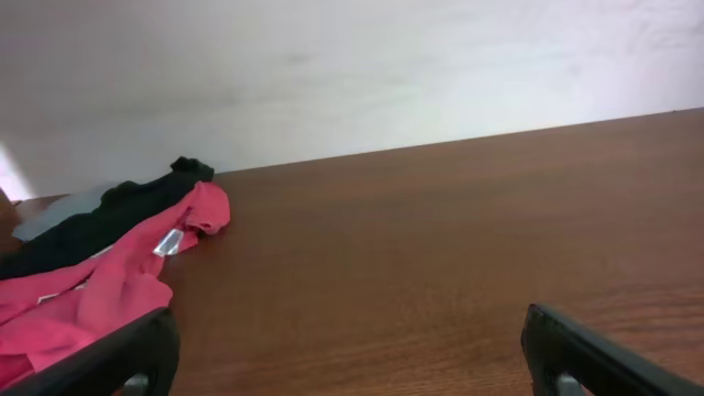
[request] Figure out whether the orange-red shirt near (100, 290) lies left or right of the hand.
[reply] left
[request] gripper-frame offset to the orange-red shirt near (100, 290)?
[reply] left: 211 mm, down: 128 mm, forward: 161 mm
